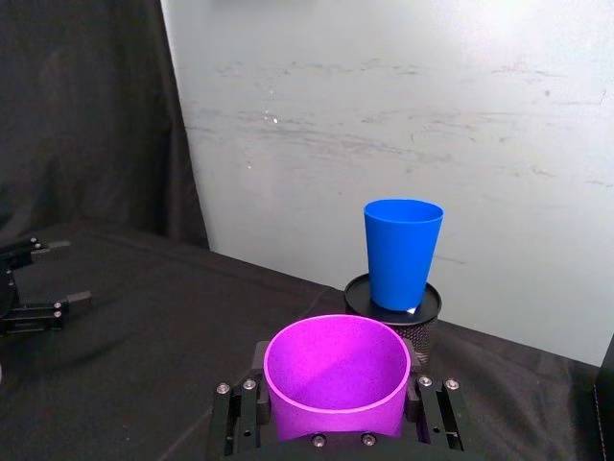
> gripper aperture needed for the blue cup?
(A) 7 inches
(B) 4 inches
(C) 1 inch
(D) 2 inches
D
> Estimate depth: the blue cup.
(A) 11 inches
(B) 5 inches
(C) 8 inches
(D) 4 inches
A
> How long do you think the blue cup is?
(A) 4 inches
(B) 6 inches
A
